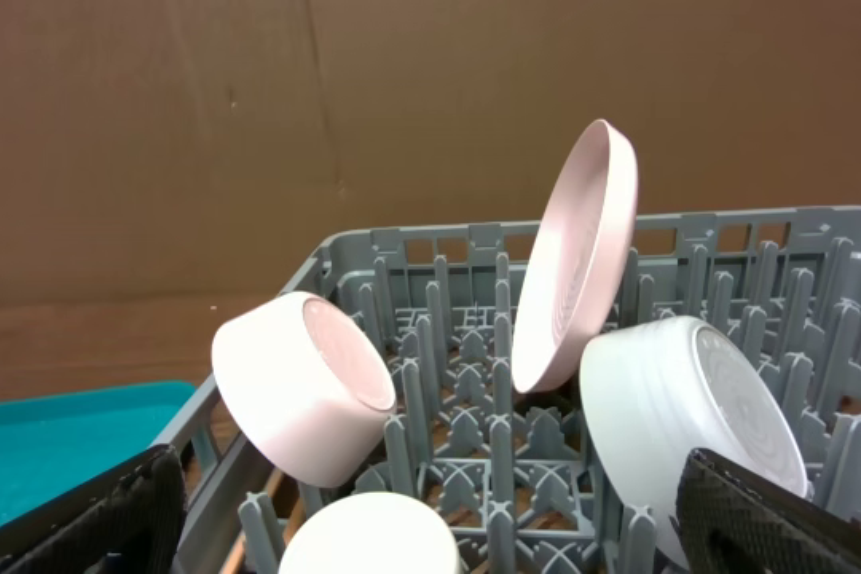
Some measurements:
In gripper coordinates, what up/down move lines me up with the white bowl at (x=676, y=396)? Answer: It's 2.1 inches down.
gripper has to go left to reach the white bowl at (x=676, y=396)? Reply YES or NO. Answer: NO
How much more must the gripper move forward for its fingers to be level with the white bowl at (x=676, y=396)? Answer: Estimated 3.8 inches.
